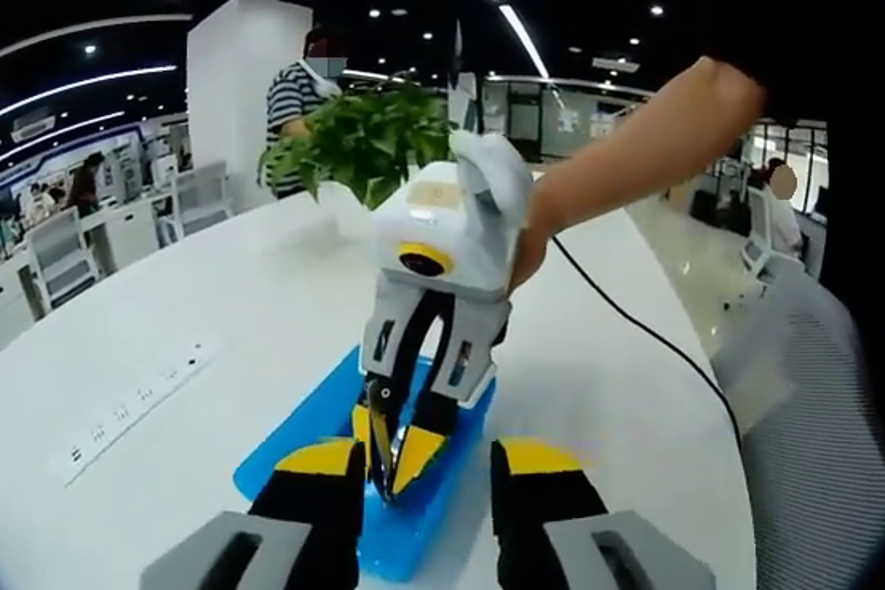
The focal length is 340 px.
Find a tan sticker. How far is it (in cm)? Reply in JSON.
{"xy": [427, 192], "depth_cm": 15.3}
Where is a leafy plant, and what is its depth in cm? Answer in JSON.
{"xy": [384, 128], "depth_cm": 52.2}
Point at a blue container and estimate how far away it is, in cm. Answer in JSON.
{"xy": [398, 531], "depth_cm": 18.1}
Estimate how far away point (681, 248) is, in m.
2.83
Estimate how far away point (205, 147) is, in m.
2.69
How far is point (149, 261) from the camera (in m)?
0.66
